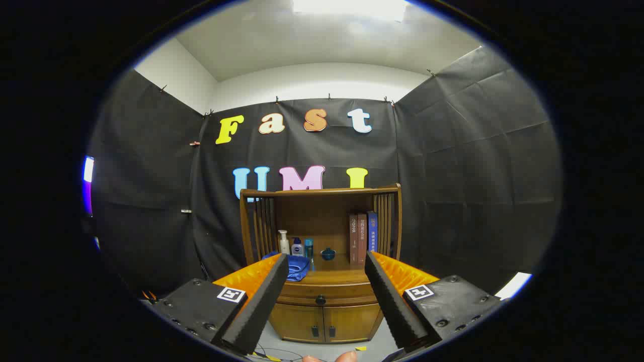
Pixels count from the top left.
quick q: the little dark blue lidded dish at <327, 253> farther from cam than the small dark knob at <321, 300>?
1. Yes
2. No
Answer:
1
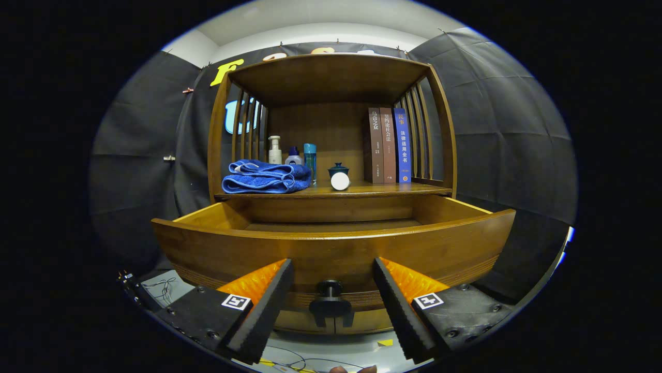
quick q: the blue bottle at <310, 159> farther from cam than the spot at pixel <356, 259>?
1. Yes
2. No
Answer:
1
